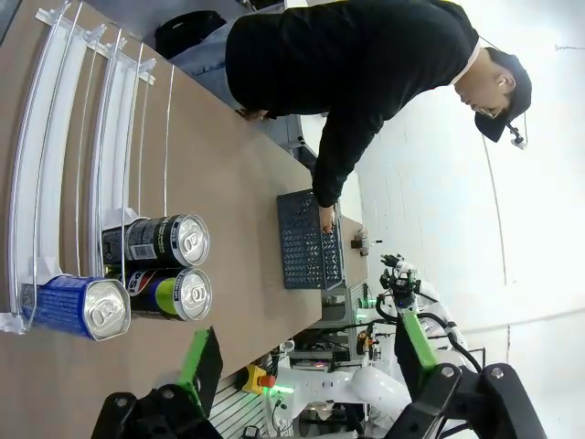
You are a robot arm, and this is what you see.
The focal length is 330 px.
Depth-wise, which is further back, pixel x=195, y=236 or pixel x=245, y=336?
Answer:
Pixel x=245, y=336, I'd say.
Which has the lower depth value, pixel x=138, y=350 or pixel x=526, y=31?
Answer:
Pixel x=138, y=350 is closer.
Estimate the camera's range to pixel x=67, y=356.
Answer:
Pixel x=67, y=356 sits about 30.0 centimetres away.
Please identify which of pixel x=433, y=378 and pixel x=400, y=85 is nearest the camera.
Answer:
Pixel x=433, y=378 is nearer the lens.
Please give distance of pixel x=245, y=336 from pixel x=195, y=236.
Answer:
It comes to 43.0 centimetres.
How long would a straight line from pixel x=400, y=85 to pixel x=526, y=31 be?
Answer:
I'd say 486.2 centimetres.
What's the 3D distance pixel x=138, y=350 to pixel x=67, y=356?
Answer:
approx 12.2 centimetres
